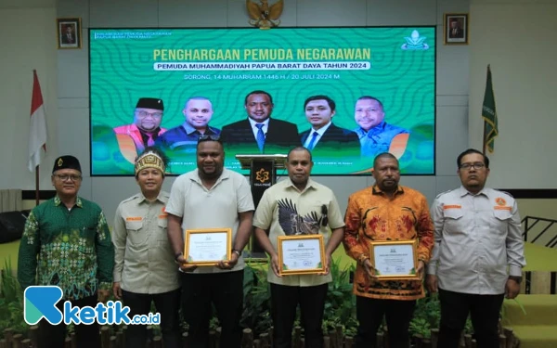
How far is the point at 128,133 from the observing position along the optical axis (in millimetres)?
6695

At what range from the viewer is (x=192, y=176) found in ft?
8.18

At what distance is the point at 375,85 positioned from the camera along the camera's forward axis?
661cm

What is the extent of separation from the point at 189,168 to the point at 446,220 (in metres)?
4.86

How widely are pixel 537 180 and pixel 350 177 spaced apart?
3.22m

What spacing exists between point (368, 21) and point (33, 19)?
548cm

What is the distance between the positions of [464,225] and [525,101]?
18.6 ft

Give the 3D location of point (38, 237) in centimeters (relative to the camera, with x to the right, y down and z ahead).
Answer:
(-135, 36, 240)

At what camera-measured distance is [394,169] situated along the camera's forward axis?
7.92ft

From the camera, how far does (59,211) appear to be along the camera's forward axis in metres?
2.40

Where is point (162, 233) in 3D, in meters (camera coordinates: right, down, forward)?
(-0.67, 0.35, 2.47)

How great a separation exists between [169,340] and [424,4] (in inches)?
244

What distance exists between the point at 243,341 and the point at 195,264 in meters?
0.86

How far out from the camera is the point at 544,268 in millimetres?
4367

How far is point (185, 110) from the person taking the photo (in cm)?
666

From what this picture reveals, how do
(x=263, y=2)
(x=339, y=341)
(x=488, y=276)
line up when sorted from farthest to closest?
(x=263, y=2) → (x=339, y=341) → (x=488, y=276)

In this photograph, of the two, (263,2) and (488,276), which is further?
(263,2)

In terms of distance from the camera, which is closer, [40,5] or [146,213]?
[146,213]

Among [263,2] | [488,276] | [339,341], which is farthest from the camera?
[263,2]

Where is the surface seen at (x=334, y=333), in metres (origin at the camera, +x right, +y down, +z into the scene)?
(0.38, 1.09, 2.89)

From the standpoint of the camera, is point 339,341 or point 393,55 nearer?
point 339,341

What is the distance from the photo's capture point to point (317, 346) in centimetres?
242

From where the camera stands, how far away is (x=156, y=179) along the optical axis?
248cm
